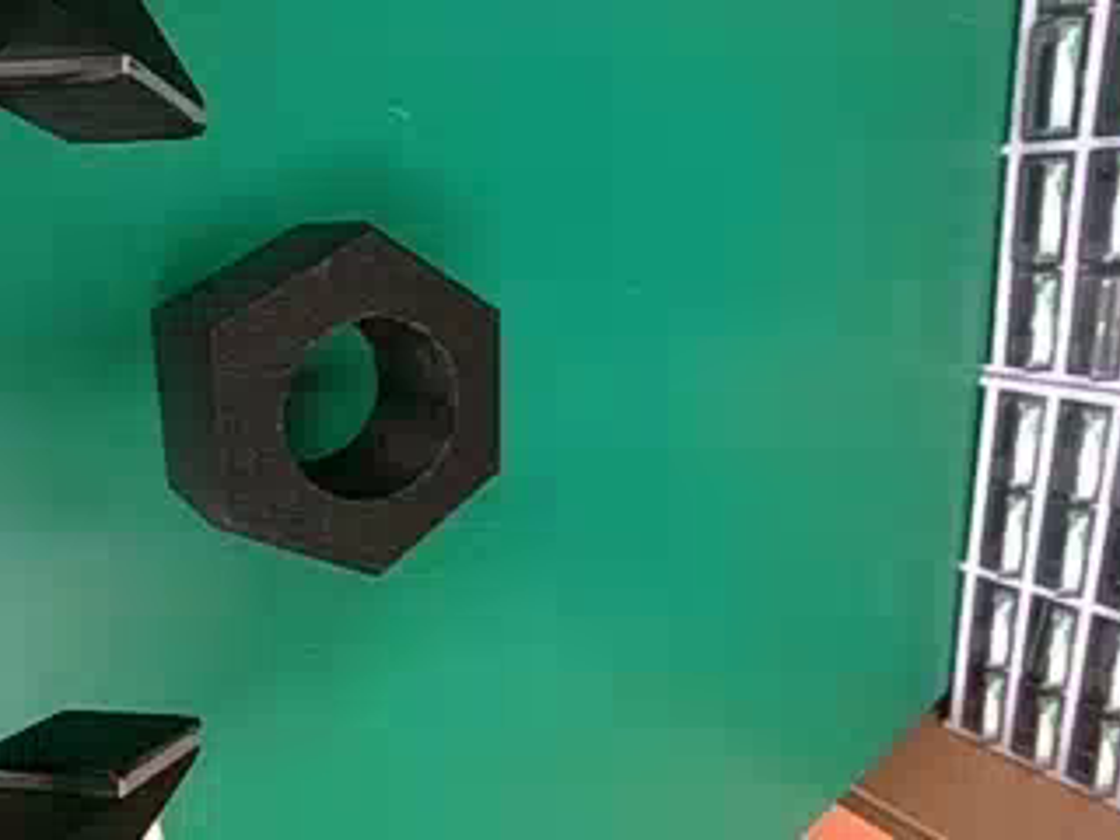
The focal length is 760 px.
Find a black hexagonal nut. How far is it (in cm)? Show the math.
Position in the image: (351, 505)
Edges: (162, 399), (498, 399)
Span in pixels = 498 - 162 = 336 px
True span ≈ 9.2 cm
Depth = focal length * true span / span in pixels = 760 * 9.2 / 336 = 20.8 cm
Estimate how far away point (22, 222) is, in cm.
18.8
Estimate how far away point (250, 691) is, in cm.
24.5
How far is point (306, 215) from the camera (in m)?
0.234
